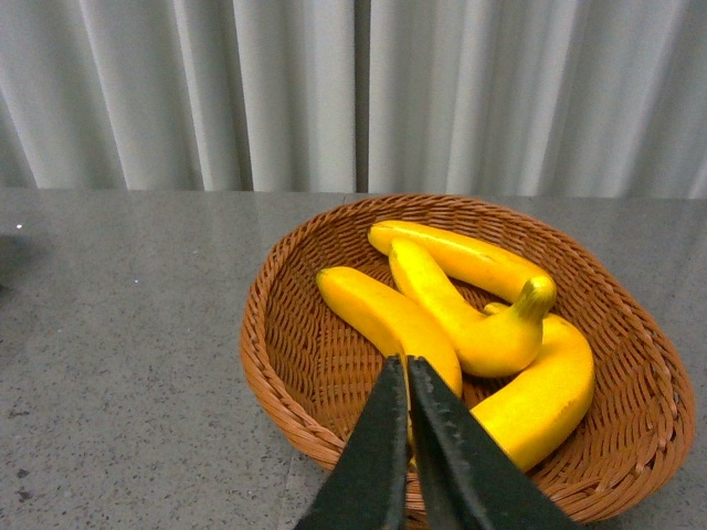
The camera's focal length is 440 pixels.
**Check which of pixel (387, 137) and the banana basket at (276, 375) is farther from the camera. Tell me briefly.**
That would be pixel (387, 137).

**Give me the range from the camera to pixel (7, 125). Answer in millimetres. Tell me briefly.**
It's 638 millimetres away.

**Would you say pixel (315, 324) or pixel (33, 64) is farther from the camera? Tell me briefly.**
The farther one is pixel (33, 64).

